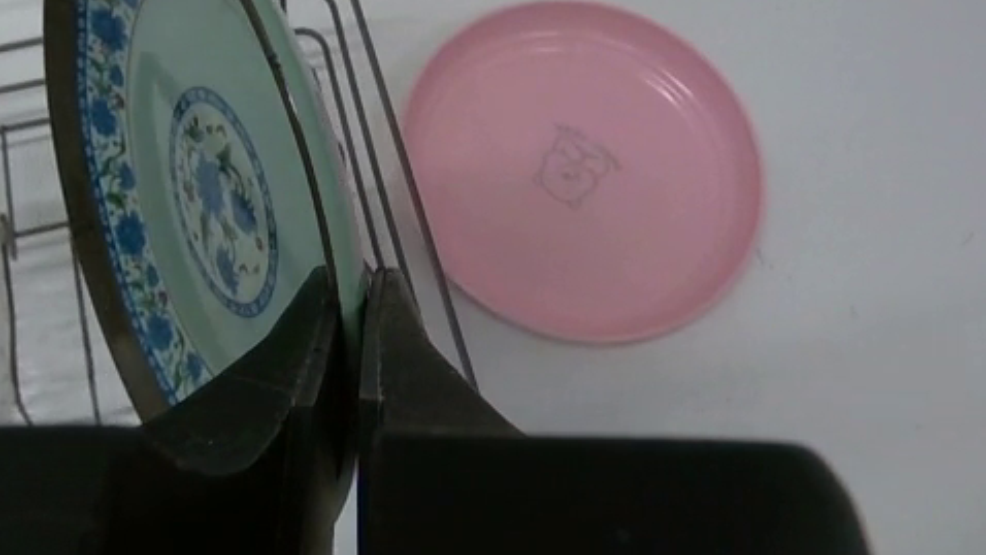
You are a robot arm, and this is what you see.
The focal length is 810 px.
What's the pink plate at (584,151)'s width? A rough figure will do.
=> 19 cm
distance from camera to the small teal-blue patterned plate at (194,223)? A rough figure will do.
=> 20 cm
